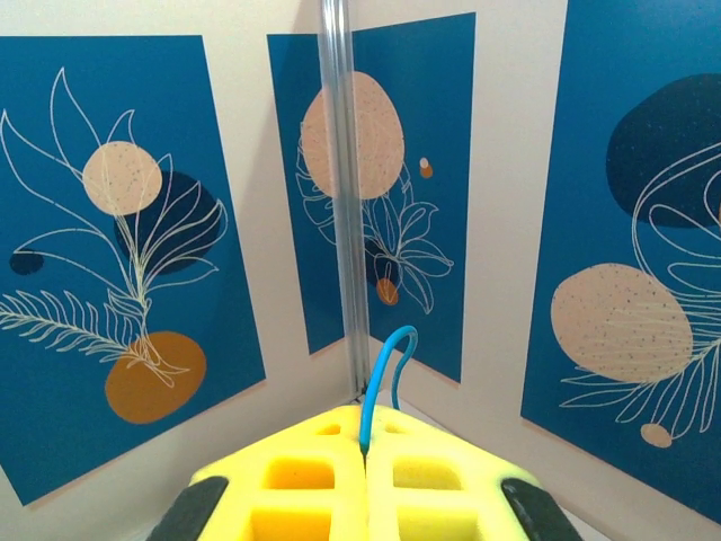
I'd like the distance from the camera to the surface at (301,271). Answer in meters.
Roughly 0.875 meters.

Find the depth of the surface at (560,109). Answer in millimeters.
Maybe 545 millimeters.

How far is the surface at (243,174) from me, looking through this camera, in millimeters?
Roughly 740 millimeters from the viewpoint.

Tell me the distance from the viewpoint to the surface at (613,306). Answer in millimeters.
That's 571 millimeters.

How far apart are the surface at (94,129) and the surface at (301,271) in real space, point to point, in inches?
~16.6 inches

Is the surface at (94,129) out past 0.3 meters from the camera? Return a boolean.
True

